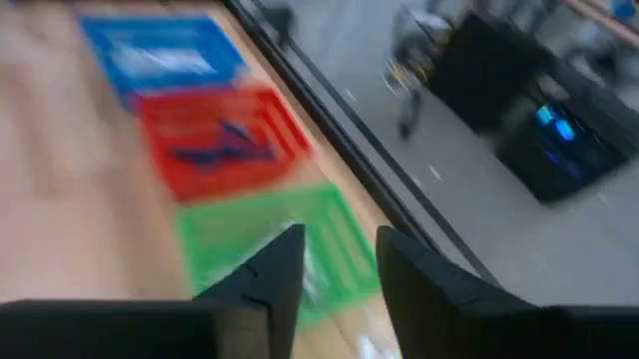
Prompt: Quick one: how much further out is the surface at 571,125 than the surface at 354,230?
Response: Just about 160.6cm.

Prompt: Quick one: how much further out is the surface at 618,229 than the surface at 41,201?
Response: Just about 183.5cm.

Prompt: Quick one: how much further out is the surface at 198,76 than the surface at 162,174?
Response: Just about 9.8cm.

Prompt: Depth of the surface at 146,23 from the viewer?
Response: I'd say 39.6cm.

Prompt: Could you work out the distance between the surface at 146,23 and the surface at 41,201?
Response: Best guess: 24.4cm.

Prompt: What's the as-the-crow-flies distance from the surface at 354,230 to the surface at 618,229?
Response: I get 267.6cm.

